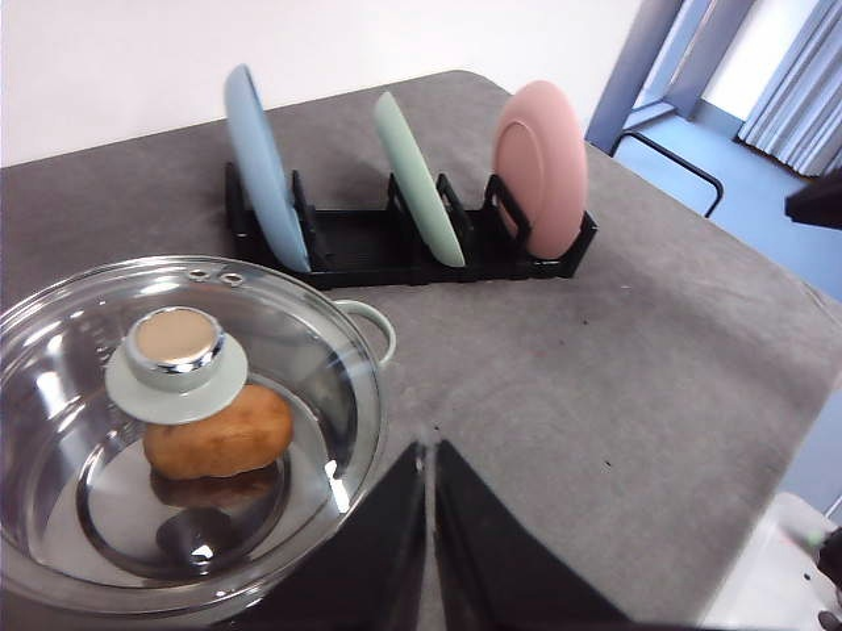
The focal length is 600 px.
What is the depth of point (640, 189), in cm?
96.6
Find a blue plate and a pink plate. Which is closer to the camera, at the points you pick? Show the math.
Blue plate: at (261, 164), depth ≈ 50.5 cm
Pink plate: at (542, 164), depth ≈ 62.1 cm
Compare the depths: 50.5 < 62.1
Closer to the camera: blue plate
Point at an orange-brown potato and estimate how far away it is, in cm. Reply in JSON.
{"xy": [220, 433], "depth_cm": 38.9}
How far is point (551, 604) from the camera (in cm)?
7.4
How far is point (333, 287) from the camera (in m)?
0.644
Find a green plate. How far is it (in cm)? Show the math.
Location: (419, 179)
Opposite edges: (379, 100), (451, 266)
Apparent span = sqrt((451 - 379)^2 + (266 - 100)^2) = 181 px
True span ≈ 19.0 cm
Distance from the camera = focal length * true span / apparent span = 600 * 19.0 / 181 = 63.0 cm
